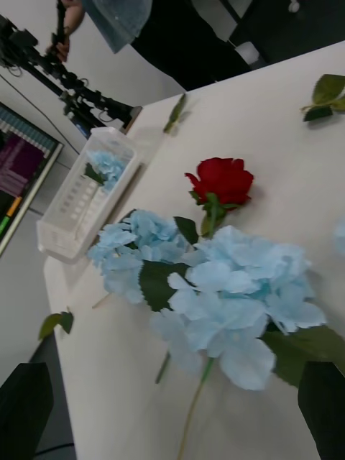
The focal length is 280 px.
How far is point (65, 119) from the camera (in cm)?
222.8
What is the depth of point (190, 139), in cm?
61.8
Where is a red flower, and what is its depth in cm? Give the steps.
Location: (229, 181)
Opposite edges: (190, 180), (252, 181)
Apparent span = sqrt((252 - 190)^2 + (181 - 180)^2) = 62 px
Actual span ≈ 8.2 cm
Distance = focal length * actual span / apparent span = 280 * 8.2 / 62 = 37.0 cm
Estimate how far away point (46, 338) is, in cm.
278.2
